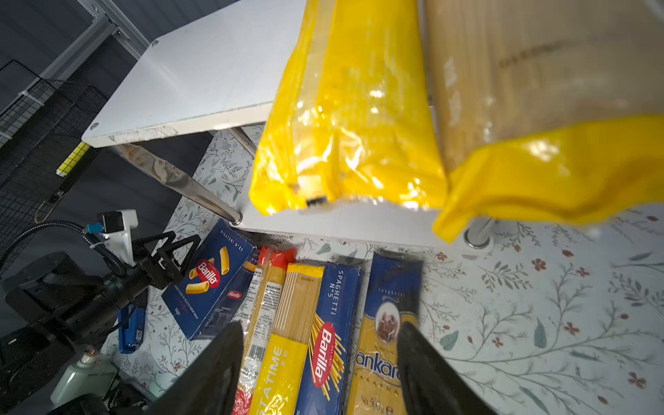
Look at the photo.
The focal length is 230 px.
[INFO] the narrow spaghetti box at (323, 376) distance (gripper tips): 0.321 meters
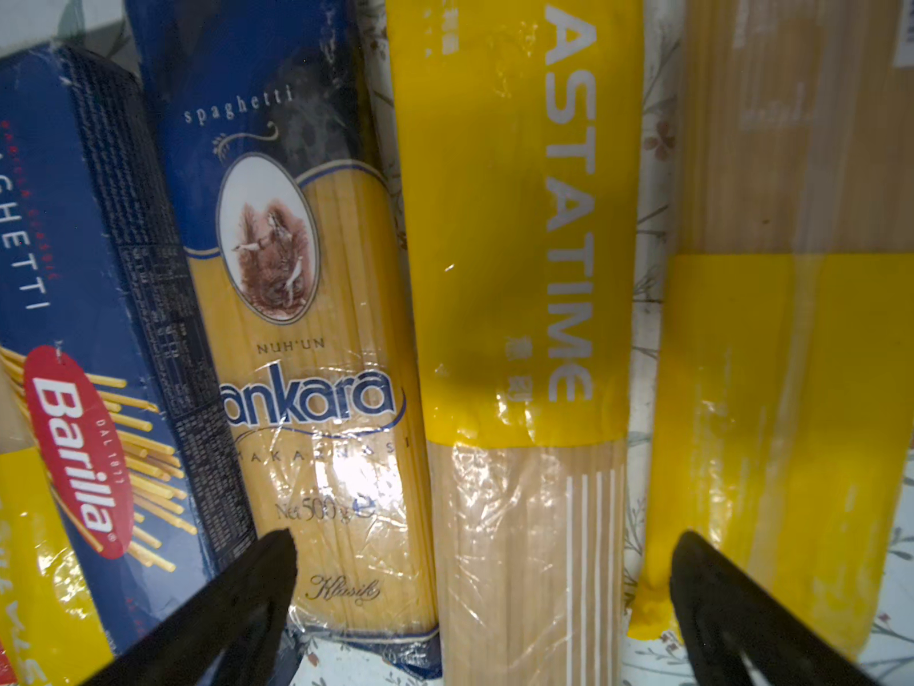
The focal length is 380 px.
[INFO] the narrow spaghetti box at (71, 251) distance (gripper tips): 0.171 meters
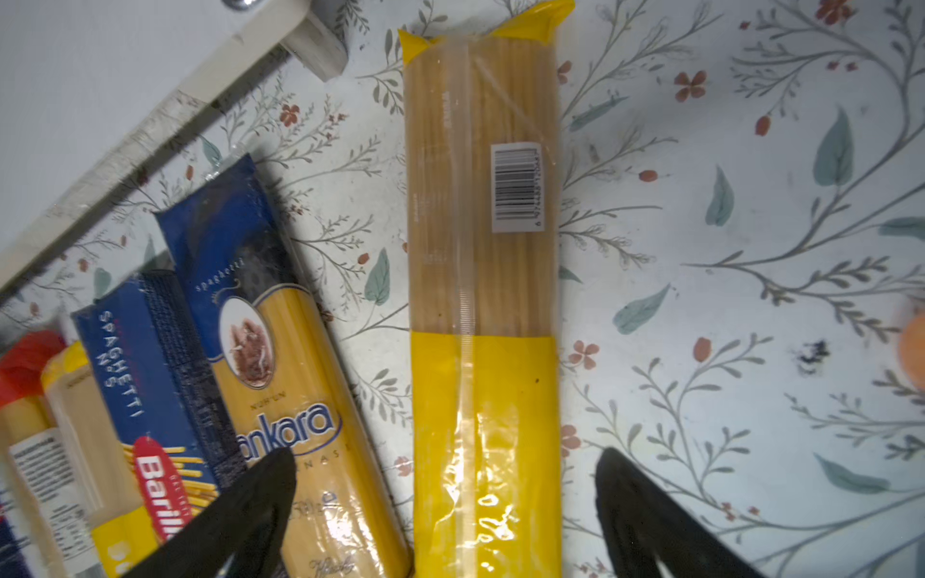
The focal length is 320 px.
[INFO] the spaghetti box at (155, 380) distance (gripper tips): 0.215 meters
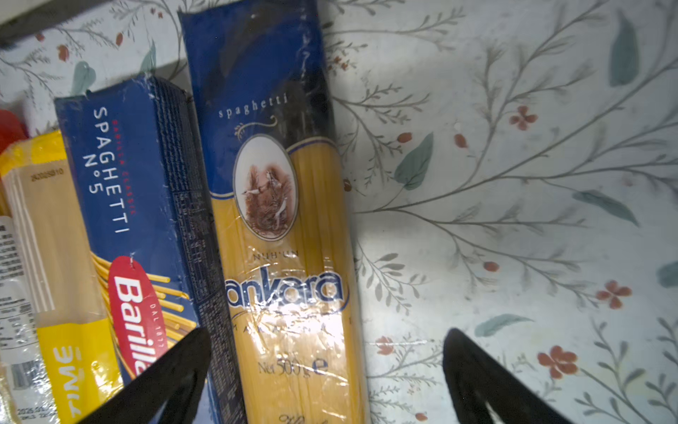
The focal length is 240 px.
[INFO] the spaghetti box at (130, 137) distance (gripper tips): 0.146 meters
